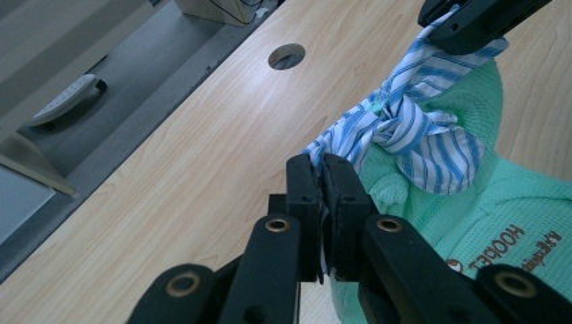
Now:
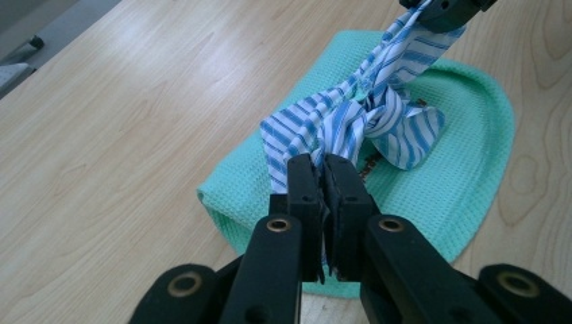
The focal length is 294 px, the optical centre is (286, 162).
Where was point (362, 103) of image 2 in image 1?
moved
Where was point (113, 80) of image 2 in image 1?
[229, 159]
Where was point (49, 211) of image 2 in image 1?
hidden
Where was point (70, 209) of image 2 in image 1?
hidden
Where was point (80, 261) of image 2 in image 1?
out of view
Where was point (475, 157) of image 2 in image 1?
out of view
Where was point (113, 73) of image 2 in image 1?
[228, 150]
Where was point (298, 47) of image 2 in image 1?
hidden
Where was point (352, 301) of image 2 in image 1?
out of view
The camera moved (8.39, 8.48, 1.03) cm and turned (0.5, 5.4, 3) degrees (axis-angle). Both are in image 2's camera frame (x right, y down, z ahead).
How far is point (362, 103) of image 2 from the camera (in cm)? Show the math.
In image 1: it moved, so can't triangulate
Depth by eye ≈ 11.8 cm
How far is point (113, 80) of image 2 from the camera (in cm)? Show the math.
In image 1: (229, 159)
Lens distortion: small
Without the rotation = (229, 159) rotated by (-0.5, -5.4, -3) degrees = (200, 165)
Shift in x = 200 - 113 = 87 px
Pixels from centre = 200 - 286 = -86 px
Depth = (focal length · move right - pixels from centre · move ahead) / shift = (294 · 8.39 - (-86) · 1.03) / 87 = (2466.66 - (-88.58)) / 87 = 2555.24 / 87 = 29.4 cm
